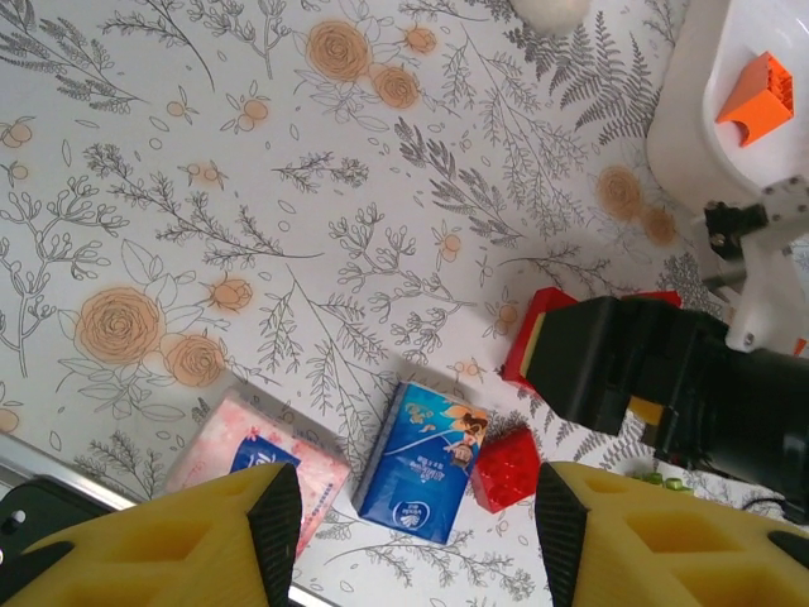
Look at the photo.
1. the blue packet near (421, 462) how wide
Approx. 6 centimeters.
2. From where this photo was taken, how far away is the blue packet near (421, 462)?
Approx. 26 centimeters.
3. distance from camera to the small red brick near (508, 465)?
Approx. 28 centimeters.
